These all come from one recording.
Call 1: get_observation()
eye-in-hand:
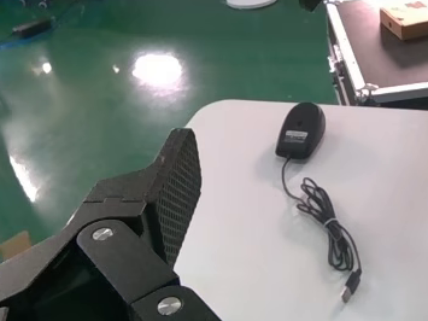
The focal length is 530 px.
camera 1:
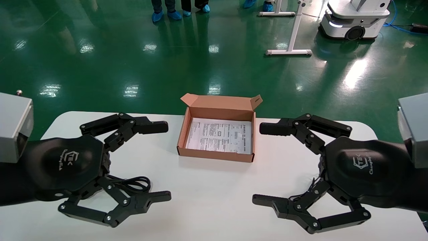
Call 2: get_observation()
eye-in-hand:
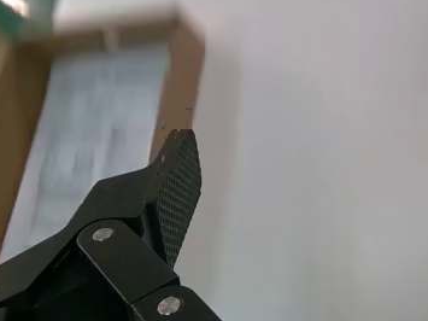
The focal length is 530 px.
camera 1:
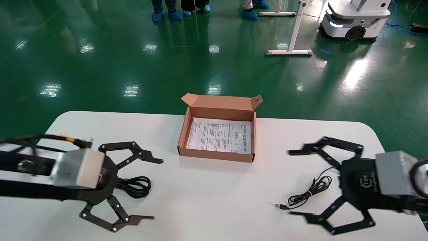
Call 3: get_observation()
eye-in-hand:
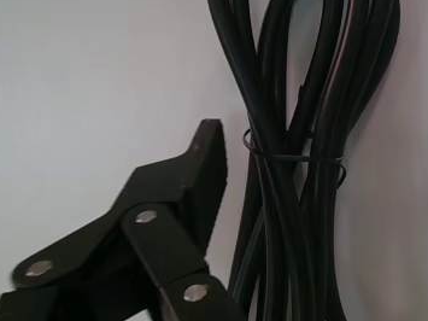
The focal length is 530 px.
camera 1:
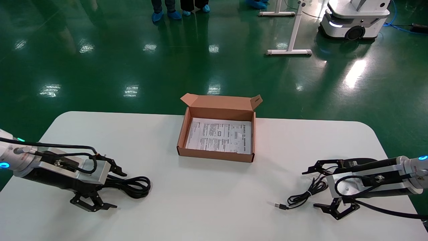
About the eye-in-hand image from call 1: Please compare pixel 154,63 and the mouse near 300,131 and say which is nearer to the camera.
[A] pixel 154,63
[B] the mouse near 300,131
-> [B]
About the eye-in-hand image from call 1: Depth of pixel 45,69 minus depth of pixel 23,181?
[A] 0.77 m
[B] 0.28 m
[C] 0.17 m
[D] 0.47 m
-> [A]
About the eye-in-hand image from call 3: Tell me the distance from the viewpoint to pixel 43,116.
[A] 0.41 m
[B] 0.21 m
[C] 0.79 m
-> [B]
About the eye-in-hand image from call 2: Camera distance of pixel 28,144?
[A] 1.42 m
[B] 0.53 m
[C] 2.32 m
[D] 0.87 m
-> [B]
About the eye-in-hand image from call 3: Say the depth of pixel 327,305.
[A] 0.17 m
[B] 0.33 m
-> [A]
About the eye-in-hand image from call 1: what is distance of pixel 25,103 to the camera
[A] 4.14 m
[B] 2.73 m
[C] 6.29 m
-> [B]
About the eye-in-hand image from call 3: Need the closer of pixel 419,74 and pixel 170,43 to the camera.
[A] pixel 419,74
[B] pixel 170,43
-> [A]
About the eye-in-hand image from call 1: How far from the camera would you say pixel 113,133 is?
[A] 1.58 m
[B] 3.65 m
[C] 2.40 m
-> [C]
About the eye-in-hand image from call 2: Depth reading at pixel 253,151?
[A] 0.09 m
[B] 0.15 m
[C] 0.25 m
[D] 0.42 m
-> [D]
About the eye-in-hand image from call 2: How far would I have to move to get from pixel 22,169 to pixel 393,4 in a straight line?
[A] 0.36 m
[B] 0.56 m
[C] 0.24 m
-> [A]
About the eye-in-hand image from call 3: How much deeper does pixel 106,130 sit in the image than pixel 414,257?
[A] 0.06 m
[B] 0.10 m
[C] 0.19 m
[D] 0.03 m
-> [D]
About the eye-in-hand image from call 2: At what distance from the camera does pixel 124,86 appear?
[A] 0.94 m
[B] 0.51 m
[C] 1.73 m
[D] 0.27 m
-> [B]
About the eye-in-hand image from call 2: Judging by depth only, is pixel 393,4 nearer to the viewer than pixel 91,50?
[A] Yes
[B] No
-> [A]
